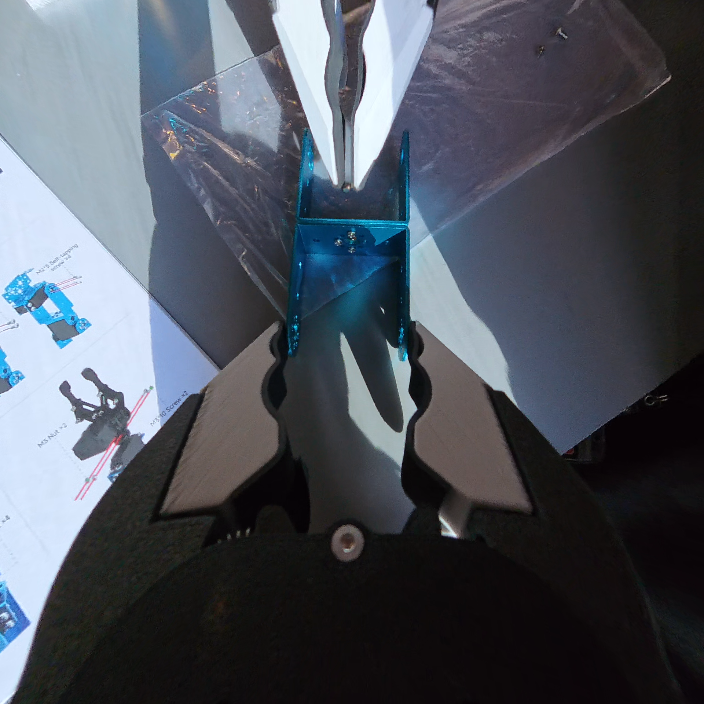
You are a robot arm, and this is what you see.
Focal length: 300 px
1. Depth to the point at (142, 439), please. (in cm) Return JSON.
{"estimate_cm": 14.4}
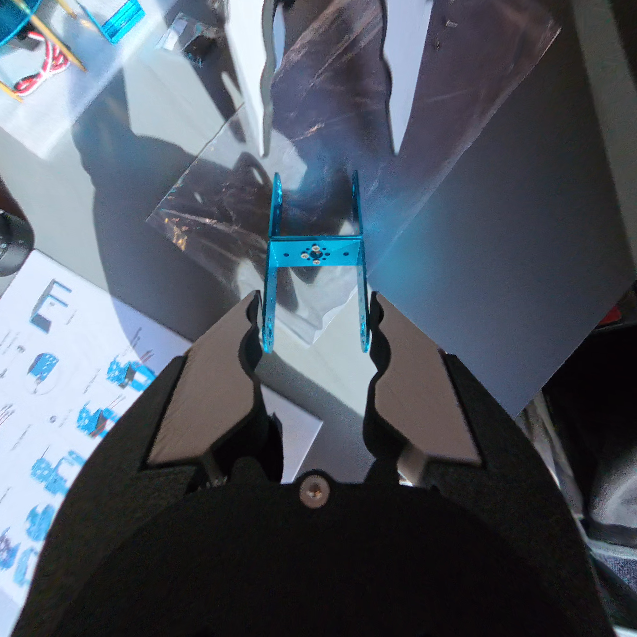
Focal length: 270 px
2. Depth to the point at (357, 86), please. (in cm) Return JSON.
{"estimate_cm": 21.3}
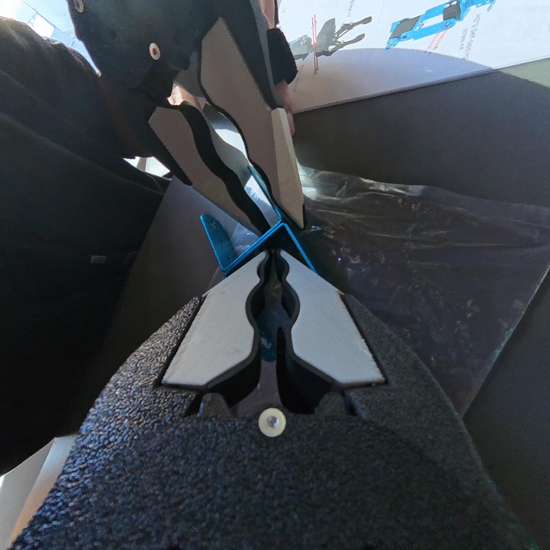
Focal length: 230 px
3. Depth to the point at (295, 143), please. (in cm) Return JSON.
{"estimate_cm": 17.8}
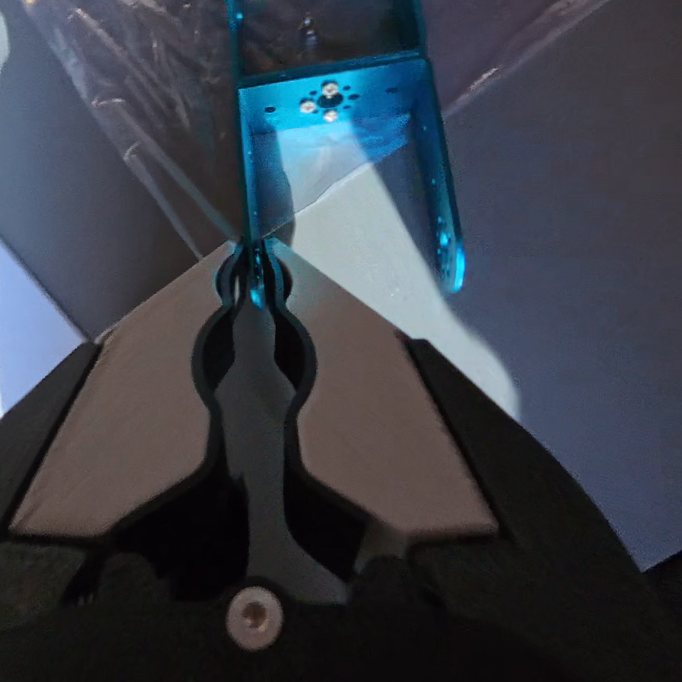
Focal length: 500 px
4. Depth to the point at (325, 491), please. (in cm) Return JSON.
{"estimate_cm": 7.1}
